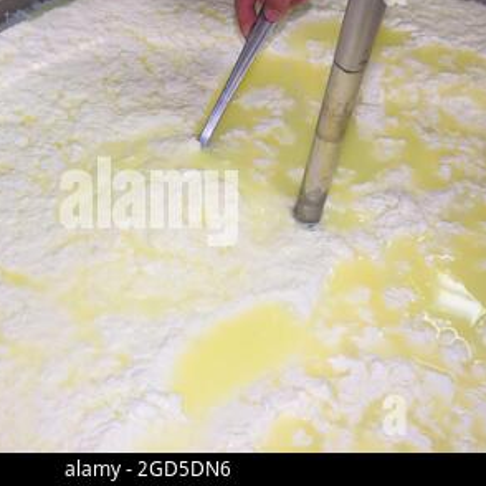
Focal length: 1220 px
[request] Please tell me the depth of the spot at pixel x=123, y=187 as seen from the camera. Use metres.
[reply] about 1.40 m
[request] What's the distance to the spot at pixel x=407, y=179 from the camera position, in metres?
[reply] about 1.42 m
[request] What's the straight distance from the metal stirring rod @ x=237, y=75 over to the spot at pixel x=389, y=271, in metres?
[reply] about 0.29 m
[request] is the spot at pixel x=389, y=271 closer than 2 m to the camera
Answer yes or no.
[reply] yes
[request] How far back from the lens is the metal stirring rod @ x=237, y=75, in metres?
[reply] about 1.42 m
